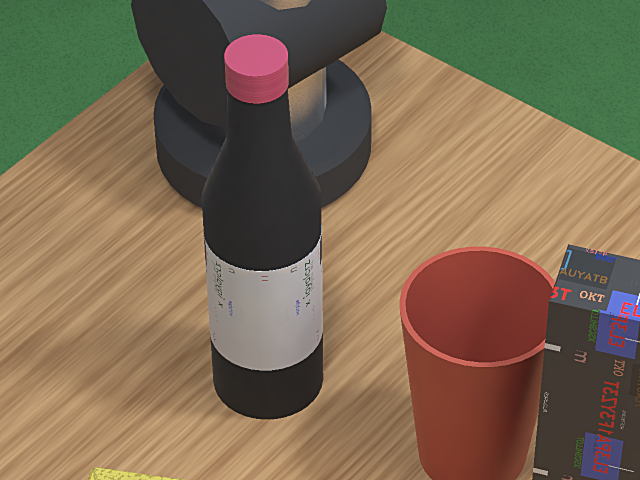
<question>What is the distance between the cup @ <475, 325> and point <58, 97>, measured point to point (metres)?</question>
<answer>Roughly 1.68 m.</answer>
<question>Quick one: the bottle @ <263, 245> nearer the lens than point <58, 97>?</question>
<answer>Yes</answer>
<question>Which is further off, point <376, 22> or point <579, 371>?</question>
<answer>Point <376, 22>, it's more distant.</answer>
<question>depth check: point <467, 24> beyond point <307, 255>?</question>
<answer>Yes</answer>
